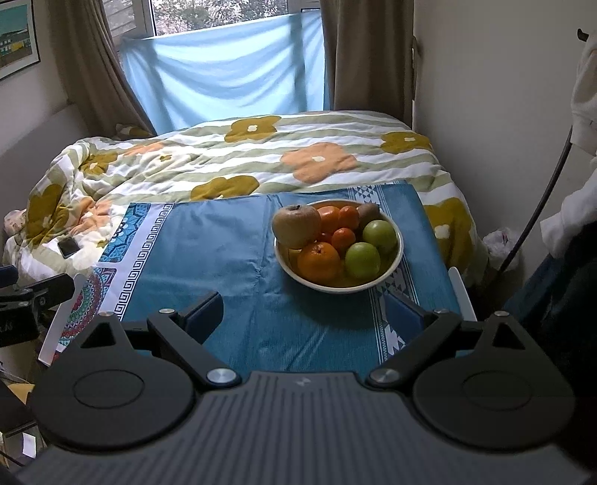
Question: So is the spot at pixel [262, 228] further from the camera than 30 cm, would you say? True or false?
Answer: True.

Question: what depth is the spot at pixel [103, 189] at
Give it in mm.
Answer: Roughly 1033 mm.

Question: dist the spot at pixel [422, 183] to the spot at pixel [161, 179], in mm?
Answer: Roughly 1027 mm.

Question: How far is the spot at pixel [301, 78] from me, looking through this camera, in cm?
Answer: Roughly 155.3 cm.

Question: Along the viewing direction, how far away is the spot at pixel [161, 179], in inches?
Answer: Roughly 42.0 in.

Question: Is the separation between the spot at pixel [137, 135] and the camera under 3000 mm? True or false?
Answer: True.

